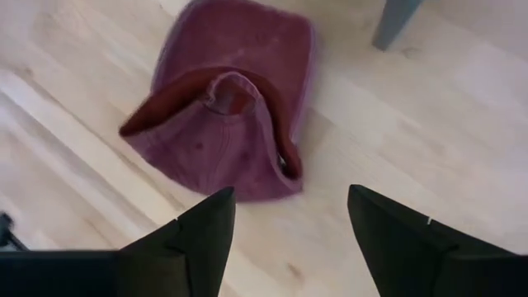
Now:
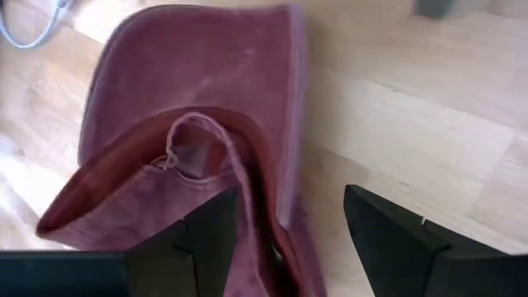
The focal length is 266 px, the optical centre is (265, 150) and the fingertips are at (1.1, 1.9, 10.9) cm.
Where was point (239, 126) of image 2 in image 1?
[262, 86]
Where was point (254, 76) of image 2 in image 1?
[276, 56]
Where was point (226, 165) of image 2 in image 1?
[247, 109]
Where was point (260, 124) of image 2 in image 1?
[277, 87]
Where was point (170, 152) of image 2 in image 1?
[212, 95]
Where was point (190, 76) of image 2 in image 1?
[231, 45]
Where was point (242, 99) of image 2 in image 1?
[266, 69]
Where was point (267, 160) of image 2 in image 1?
[282, 110]
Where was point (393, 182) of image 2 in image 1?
[345, 132]
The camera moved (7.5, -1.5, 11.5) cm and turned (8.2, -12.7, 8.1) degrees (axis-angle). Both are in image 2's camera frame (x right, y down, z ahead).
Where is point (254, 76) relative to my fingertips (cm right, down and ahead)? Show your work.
Match in image 1: (276, 56)
Lens distortion: small
Corrected for the turn = (276, 56) rotated by (-8.2, 12.7, -8.1) degrees = (324, 90)
Shift in x = 324 - 254 = 70 px
Pixels from centre = 324 - 265 = 59 px
Depth = (focal length · move right - pixels from centre · move ahead) / shift = (266 · 7.5 - 59 · 11.5) / 70 = (1995 - 678.5) / 70 = 1316.5 / 70 = 18.8 cm
Right of the camera = (x - centre x) · depth / focal length = (254 - 265) · 18.8 / 266 = -0.8 cm
Down from the camera = (y - centre y) · depth / focal length = (76 - 150) · 18.8 / 266 = -5.2 cm
From the fingertips = (right, down, depth) - fingertips = (-0.8, -5.2, 18.8) - (1.1, 1.9, 10.9) = (-1.9, -7.1, 7.9) cm
Between the fingers? no
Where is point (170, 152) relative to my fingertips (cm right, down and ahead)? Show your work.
Match in image 1: (212, 95)
Lens distortion: small
Corrected for the turn = (212, 95) rotated by (-8.2, 12.7, -8.1) degrees = (268, 138)
Shift in x = 268 - 170 = 98 px
Pixels from centre = 268 - 265 = 3 px
Depth = (focal length · move right - pixels from centre · move ahead) / shift = (266 · 7.5 - 3 · 11.5) / 98 = (1995 - 34.5) / 98 = 1960.5 / 98 = 20.0 cm
Right of the camera = (x - centre x) · depth / focal length = (170 - 265) · 20.0 / 266 = -7.1 cm
Down from the camera = (y - centre y) · depth / focal length = (152 - 150) · 20.0 / 266 = 0.2 cm
From the fingertips = (right, down, depth) - fingertips = (-7.1, 0.2, 20.0) - (1.1, 1.9, 10.9) = (-8.2, -1.7, 9.1) cm
Between the fingers? no
